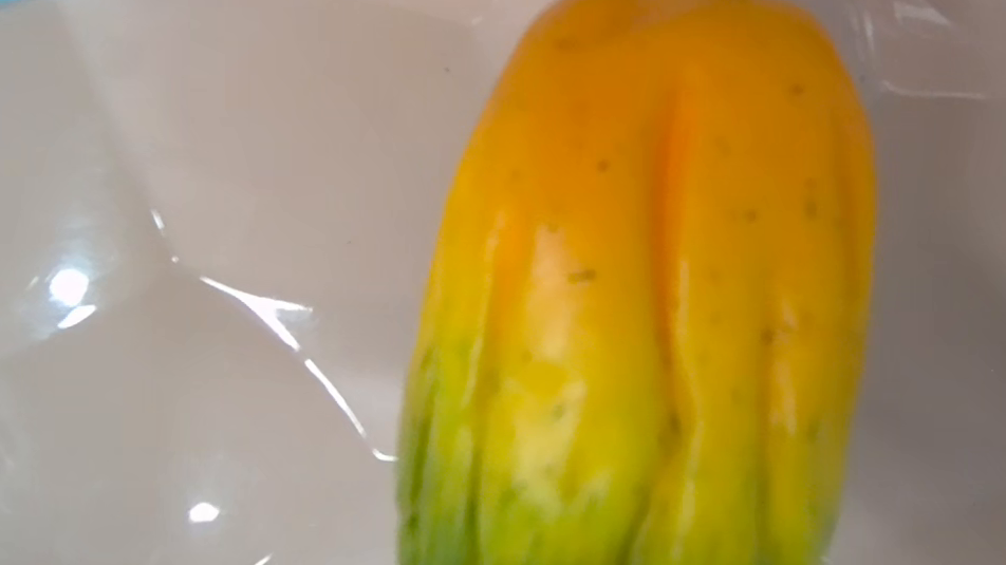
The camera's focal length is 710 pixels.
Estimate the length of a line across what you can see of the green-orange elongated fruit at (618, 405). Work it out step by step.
Actual size ~ 4.3 cm
Edges: (411, 371), (846, 444)
Apparent size = sqrt((846 - 411)**2 + (444 - 371)**2) = 441 px
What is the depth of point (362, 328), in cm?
13.9
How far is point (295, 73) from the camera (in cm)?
11.4
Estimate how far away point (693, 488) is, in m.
0.062
